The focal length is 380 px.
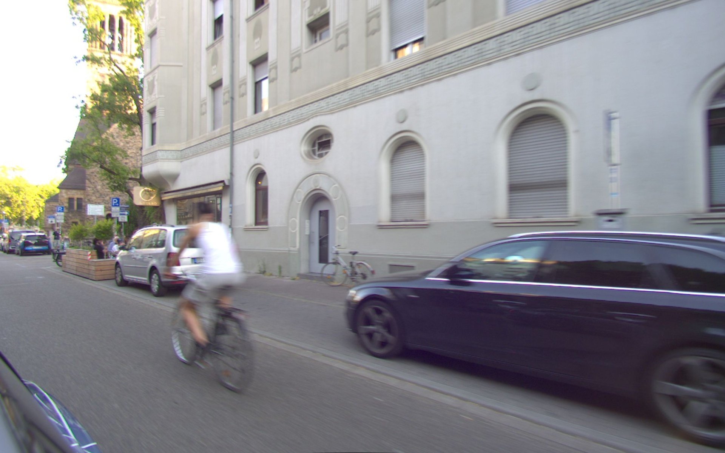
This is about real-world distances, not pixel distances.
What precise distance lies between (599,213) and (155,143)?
17877 mm

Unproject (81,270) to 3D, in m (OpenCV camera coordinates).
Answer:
(-9.29, 1.49, 12.73)

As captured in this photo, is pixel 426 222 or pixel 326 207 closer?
pixel 426 222

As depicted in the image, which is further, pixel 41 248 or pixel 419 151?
pixel 41 248

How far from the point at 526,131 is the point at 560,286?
12.5 ft

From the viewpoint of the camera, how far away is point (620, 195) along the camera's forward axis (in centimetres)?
582

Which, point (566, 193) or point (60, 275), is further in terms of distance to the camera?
point (60, 275)

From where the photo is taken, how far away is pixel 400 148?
9.30 meters

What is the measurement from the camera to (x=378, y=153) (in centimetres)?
936

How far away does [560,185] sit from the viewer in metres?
6.84

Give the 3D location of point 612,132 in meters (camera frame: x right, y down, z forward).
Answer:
(4.12, -1.45, 6.08)

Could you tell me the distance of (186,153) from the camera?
16.7 meters

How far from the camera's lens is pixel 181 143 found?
17208mm

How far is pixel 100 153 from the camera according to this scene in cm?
3086

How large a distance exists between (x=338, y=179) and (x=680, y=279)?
8.28m

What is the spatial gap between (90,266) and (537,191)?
1298 cm

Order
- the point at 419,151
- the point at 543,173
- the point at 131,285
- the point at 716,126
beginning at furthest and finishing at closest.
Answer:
1. the point at 131,285
2. the point at 419,151
3. the point at 543,173
4. the point at 716,126

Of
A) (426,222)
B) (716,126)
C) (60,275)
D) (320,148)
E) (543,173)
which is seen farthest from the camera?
(60,275)

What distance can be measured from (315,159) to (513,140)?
5.82 metres

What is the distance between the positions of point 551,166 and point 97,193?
164 ft

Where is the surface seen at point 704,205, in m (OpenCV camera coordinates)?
(4.97, -0.27, 5.39)

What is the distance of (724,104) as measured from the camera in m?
5.44

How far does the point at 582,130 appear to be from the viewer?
6.38 metres
